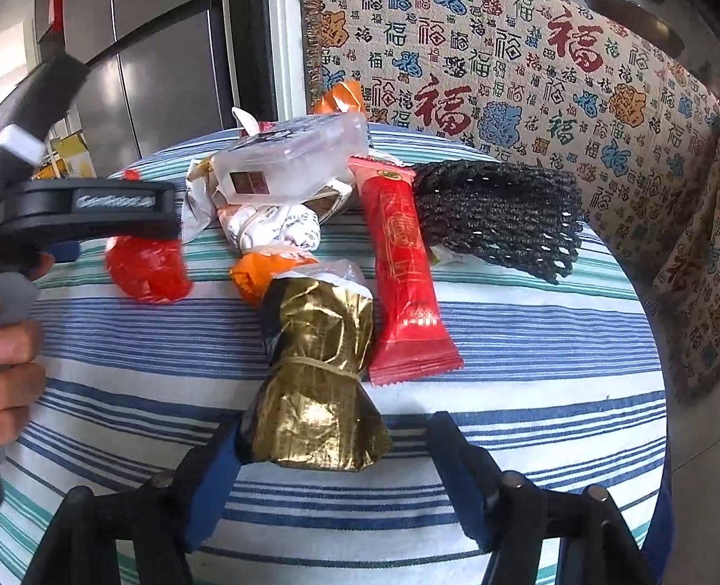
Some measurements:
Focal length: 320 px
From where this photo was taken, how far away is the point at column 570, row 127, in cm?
45.6
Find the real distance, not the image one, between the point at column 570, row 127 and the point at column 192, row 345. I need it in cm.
68.4
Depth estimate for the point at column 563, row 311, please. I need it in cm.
17.8
